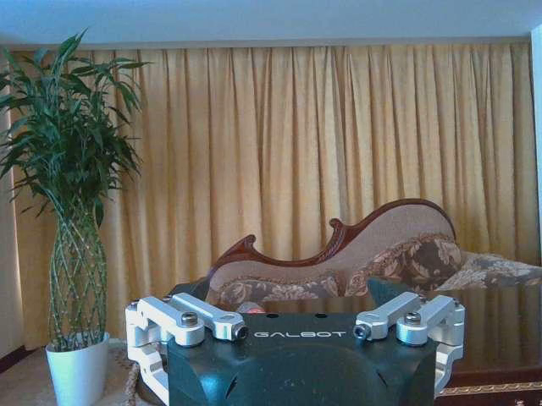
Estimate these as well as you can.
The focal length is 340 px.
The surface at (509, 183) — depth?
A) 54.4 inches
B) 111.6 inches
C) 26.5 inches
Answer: B
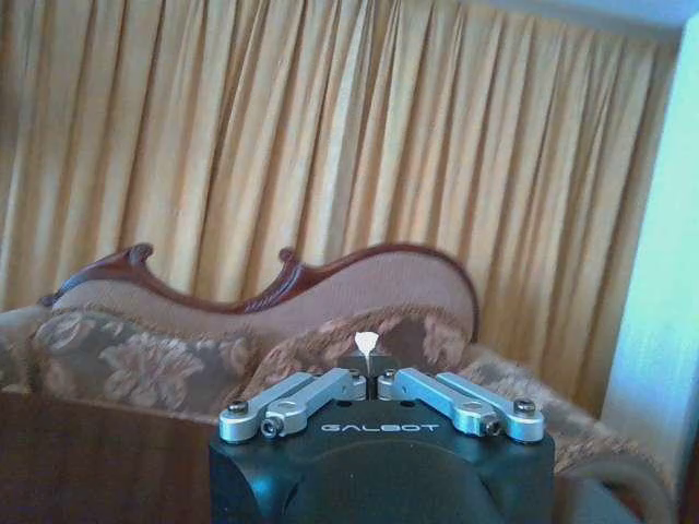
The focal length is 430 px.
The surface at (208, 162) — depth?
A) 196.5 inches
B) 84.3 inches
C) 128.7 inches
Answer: B
